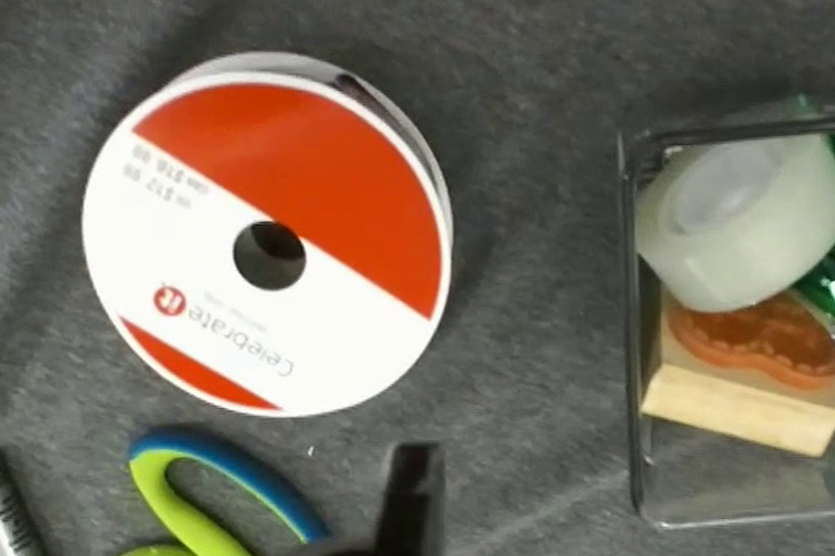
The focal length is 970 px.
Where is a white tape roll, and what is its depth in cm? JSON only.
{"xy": [745, 201], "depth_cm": 22.9}
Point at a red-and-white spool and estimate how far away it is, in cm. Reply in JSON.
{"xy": [270, 165], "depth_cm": 25.6}
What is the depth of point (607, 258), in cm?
29.8
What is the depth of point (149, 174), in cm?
25.6
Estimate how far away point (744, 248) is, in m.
0.229
